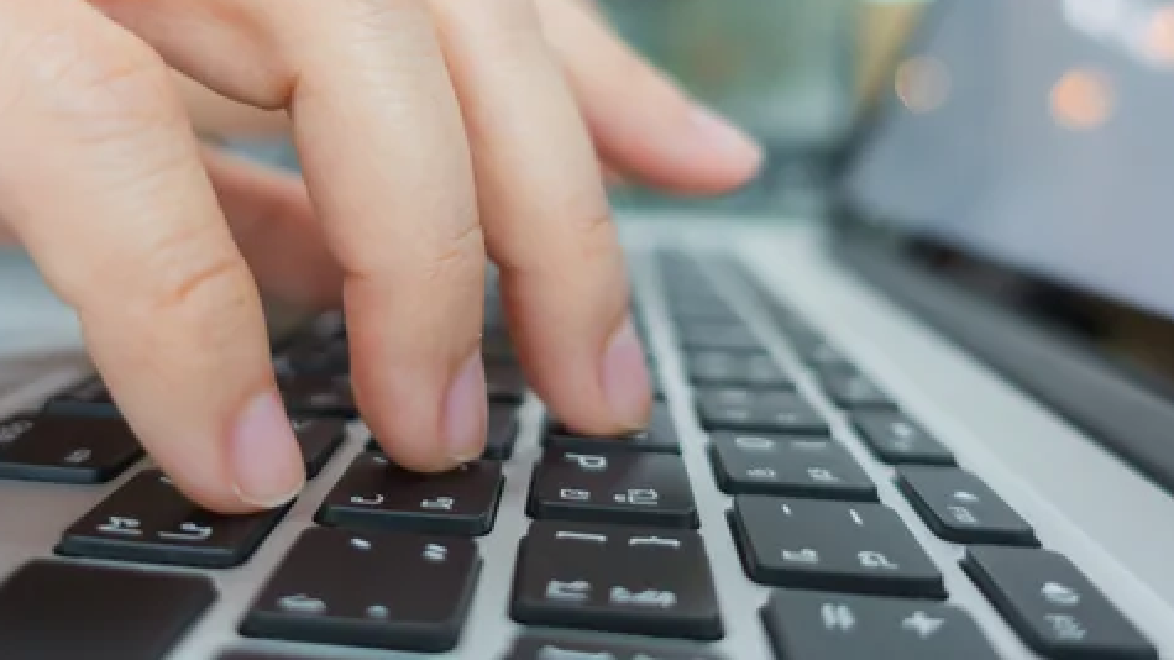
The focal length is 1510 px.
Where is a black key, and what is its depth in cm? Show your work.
Pixel: (166, 527)
Opposite edges: (72, 525), (268, 532)
Size in pixels = sqrt((268 - 72)^2 + (532 - 525)^2) = 196 px
Actual size ≈ 1.5 cm
Depth = focal length * actual size / size in pixels = 1510 * 1.5 / 196 = 11.6 cm
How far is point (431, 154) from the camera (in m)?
0.136
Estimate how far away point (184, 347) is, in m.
0.121
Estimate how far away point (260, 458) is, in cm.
12.3
